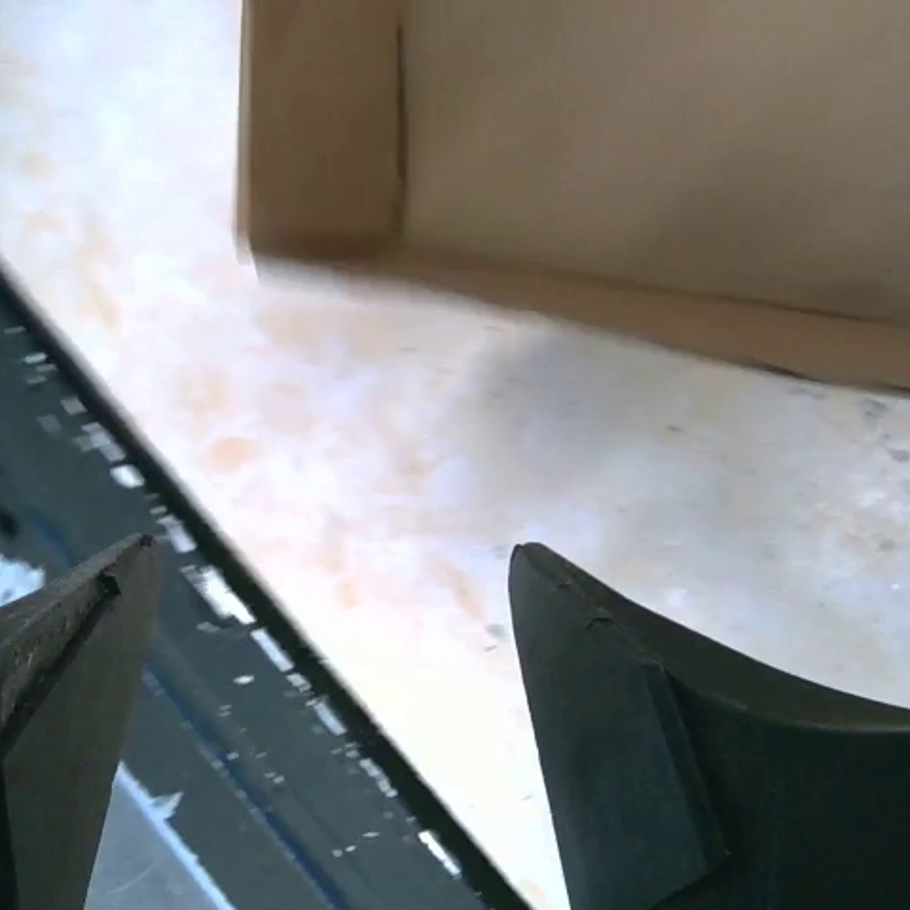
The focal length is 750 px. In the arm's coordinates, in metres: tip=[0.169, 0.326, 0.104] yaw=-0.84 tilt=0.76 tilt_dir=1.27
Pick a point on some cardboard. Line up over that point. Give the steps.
Cardboard: at (713, 179)
Spot straight below the gripper: (467, 458)
Offset right in the picture ≈ 0.062 m
Offset up in the picture ≈ 0.081 m
Picture right, in the arm's axes = (cos(yaw), sin(yaw)) = (cos(-0.84), sin(-0.84)) = (0.667, -0.745)
Picture up, in the arm's axes = (-sin(yaw), cos(yaw)) = (0.745, 0.667)
Move = offset right × picture right + offset up × picture up = 0.062 × (0.667, -0.745) + 0.081 × (0.745, 0.667) = (0.102, 0.008) m
New position = tip + move = (0.169, 0.326) + (0.102, 0.008) = (0.271, 0.334) m
Length of the move = √(0.102² + 0.008²) = 0.102 m
Lined up before the move (within 0.02 m)? 0.102 ≥ 0.02, so no
